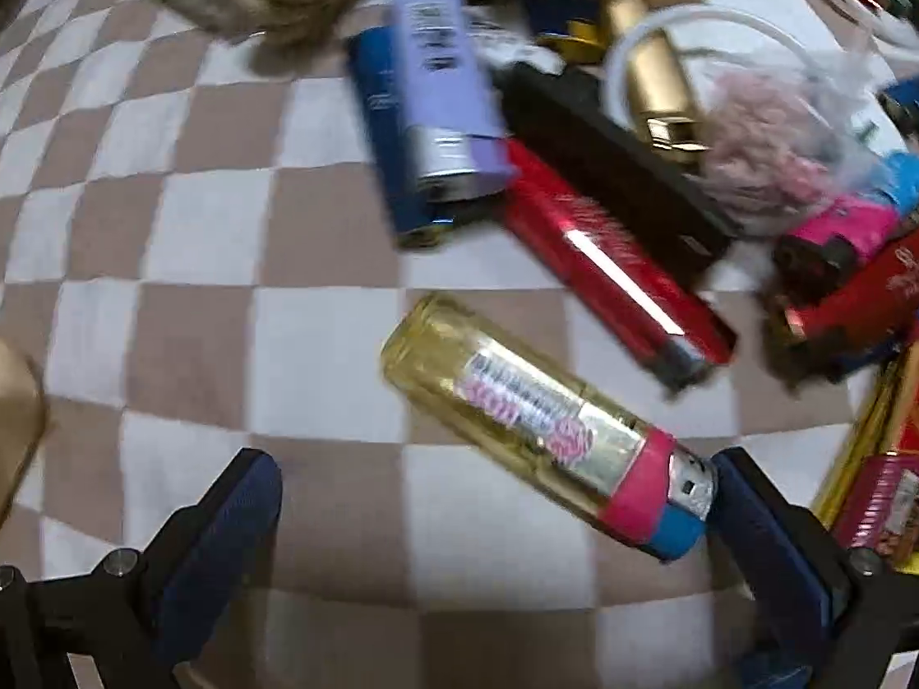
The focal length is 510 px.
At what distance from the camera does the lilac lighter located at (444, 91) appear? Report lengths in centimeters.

About 11.9 cm

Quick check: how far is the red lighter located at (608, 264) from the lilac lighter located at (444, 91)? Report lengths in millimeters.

About 59 mm

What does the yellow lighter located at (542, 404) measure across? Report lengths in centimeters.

About 2.4 cm

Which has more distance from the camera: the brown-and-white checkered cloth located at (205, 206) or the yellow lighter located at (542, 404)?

The brown-and-white checkered cloth

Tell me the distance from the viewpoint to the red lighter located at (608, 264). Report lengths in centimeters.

About 11.3 cm

